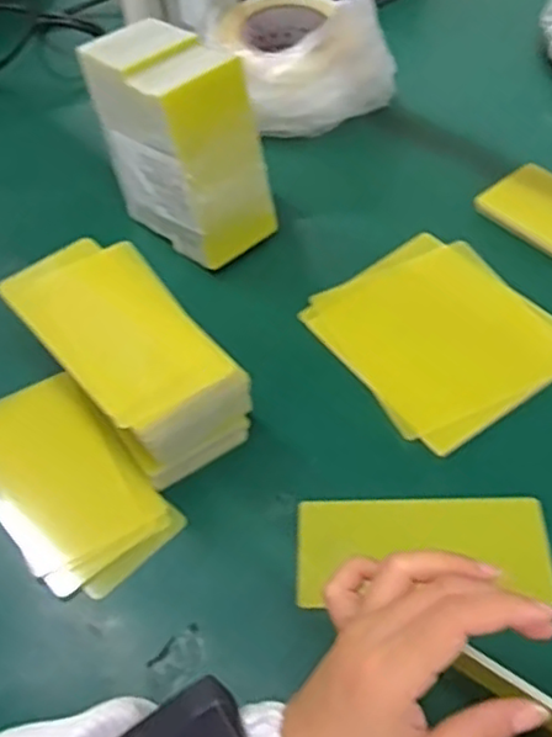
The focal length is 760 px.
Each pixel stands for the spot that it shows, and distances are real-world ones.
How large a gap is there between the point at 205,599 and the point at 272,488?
0.079 m

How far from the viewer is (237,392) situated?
45.1cm

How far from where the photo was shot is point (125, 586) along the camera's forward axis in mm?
434

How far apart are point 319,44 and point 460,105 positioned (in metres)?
0.153

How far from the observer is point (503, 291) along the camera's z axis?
55.4 centimetres

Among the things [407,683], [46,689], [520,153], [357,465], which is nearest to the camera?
[407,683]

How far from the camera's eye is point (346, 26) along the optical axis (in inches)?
25.86

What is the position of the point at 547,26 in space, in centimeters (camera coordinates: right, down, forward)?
(27.1, -34.0, 74.8)

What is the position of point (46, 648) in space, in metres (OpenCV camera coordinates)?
(-0.125, 0.153, 0.414)

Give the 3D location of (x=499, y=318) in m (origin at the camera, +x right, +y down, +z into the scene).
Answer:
(0.160, -0.036, 0.536)

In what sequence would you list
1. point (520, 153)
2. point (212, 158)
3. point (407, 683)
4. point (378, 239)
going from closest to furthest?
1. point (407, 683)
2. point (212, 158)
3. point (378, 239)
4. point (520, 153)

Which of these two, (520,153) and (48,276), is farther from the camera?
(520,153)

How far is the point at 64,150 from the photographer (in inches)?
27.23

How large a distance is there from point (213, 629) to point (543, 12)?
682 mm

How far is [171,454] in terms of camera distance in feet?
1.474

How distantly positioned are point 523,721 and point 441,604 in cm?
5.9

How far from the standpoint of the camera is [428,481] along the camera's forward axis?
0.460 metres

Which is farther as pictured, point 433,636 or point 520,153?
point 520,153

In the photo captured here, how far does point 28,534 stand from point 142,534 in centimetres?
6.9

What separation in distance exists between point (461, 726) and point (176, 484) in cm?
22.8

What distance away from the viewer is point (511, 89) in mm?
716

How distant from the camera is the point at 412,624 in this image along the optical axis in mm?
304

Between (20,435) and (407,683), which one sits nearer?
(407,683)
